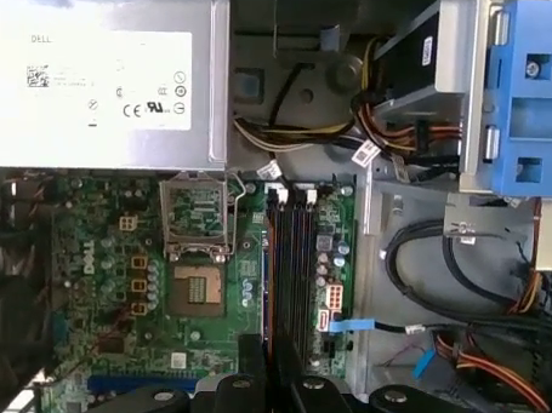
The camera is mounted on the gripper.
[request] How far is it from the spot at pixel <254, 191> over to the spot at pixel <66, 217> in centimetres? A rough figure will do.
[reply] 14
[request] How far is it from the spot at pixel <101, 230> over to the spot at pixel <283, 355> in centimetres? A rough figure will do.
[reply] 25
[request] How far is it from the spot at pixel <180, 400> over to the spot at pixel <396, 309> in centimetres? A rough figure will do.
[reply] 31
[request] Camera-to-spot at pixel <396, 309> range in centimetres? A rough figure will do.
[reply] 39
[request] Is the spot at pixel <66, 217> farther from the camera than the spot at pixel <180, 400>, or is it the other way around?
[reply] spot at pixel <66, 217>
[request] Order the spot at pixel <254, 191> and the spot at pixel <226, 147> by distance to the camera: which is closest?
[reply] spot at pixel <226, 147>
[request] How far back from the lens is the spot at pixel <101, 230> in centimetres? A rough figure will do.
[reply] 35
